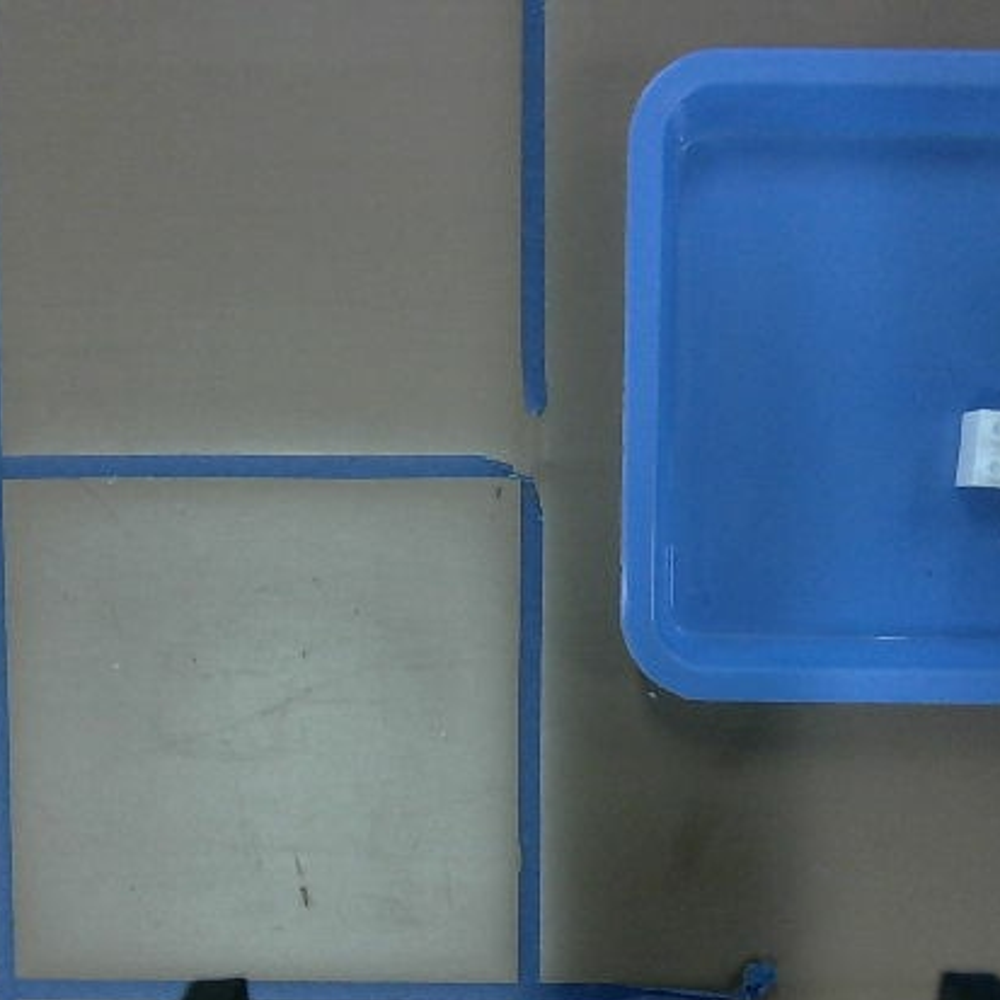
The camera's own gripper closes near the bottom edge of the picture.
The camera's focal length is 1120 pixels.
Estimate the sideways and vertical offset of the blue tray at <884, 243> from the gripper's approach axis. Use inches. right 5.9 / up 6.7
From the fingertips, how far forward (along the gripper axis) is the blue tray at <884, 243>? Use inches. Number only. 13.5
